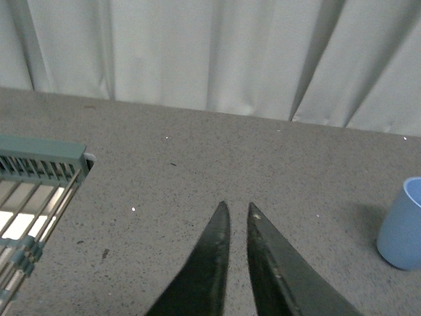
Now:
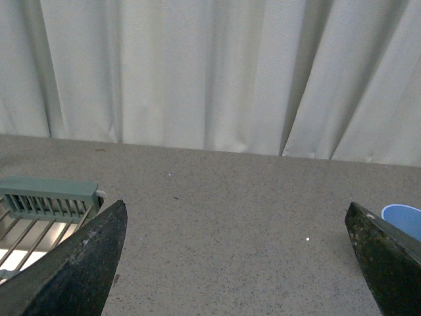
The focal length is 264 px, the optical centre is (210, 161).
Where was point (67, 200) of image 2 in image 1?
[52, 162]
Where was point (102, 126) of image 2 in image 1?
[91, 79]
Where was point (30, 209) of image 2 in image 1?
[12, 170]
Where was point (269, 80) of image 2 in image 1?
[286, 31]
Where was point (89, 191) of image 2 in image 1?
[76, 153]
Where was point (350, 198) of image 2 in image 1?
[365, 172]
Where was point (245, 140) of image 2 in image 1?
[252, 102]
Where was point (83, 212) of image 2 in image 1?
[70, 176]
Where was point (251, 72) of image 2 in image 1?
[266, 20]
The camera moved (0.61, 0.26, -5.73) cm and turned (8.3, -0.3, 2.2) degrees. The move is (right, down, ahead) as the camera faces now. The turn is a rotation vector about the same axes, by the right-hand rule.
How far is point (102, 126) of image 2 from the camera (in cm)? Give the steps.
Same point in image 1: (91, 79)
Lens distortion: small
Corrected for the turn = (91, 79) rotated by (-8.3, 0.3, -2.2) degrees = (94, 124)
Shift in x = 94 - 102 = -8 px, too small to triangulate
Depth by eye ≈ 65.2 cm
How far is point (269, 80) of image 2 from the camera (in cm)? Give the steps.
Same point in image 1: (286, 31)
Lens distortion: small
Corrected for the turn = (286, 31) rotated by (-8.3, 0.3, -2.2) degrees = (279, 73)
Shift in x = 279 - 269 = 10 px
Pixels from centre = 279 - 210 = 69 px
Depth = (focal length · move right - pixels from centre · move ahead) / shift = (264 · 0.61 - 69 · (-5.73)) / 10 = (161.04 - (-395.37)) / 10 = 556.41 / 10 = 55.6 cm
